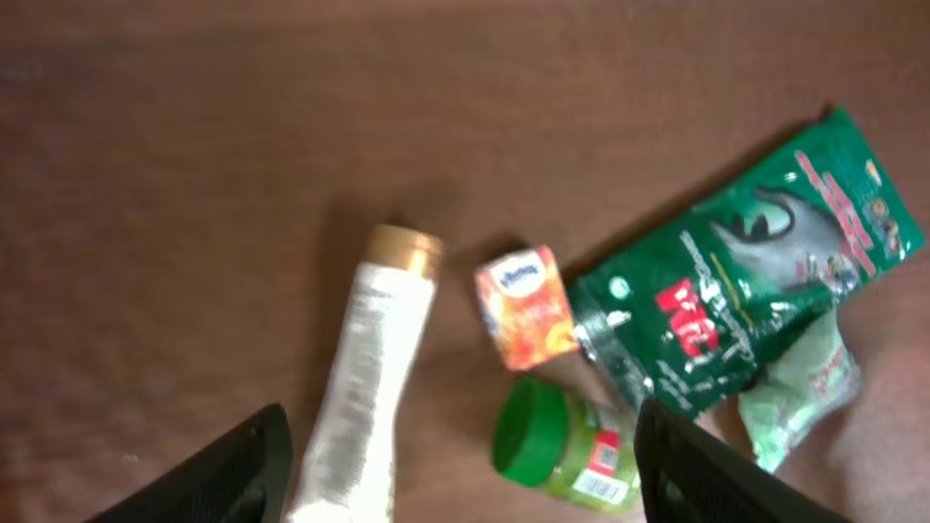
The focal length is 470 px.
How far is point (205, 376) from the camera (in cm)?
31.1
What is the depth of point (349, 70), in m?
0.34
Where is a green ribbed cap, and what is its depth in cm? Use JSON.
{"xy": [531, 433], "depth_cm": 28.0}
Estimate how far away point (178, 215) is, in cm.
31.3
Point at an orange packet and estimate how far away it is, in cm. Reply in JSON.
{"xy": [520, 289], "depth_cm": 32.0}
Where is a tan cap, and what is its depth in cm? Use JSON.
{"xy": [404, 249], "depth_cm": 29.2}
